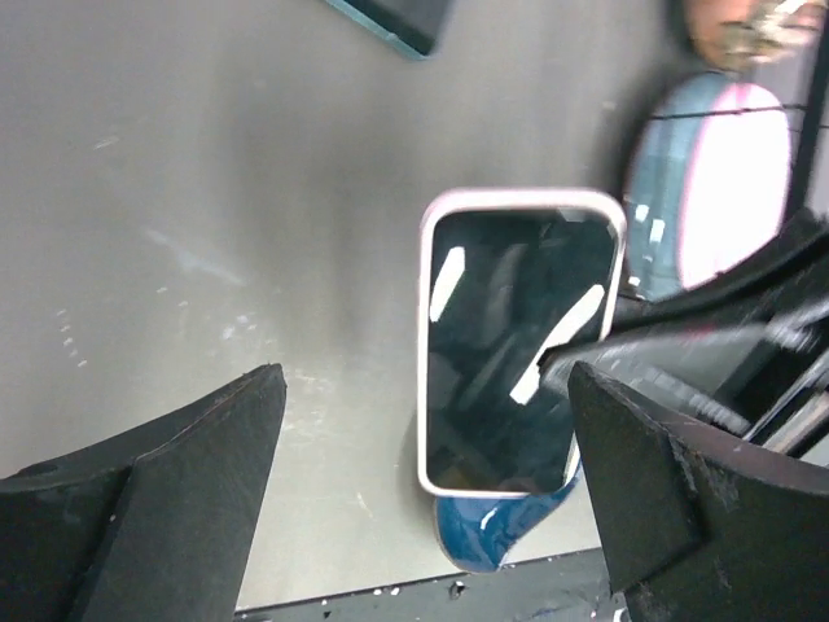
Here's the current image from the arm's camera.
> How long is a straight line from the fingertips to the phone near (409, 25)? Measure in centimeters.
22.3
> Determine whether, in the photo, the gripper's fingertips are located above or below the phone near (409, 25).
below
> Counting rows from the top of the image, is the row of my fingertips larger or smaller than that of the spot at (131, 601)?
smaller
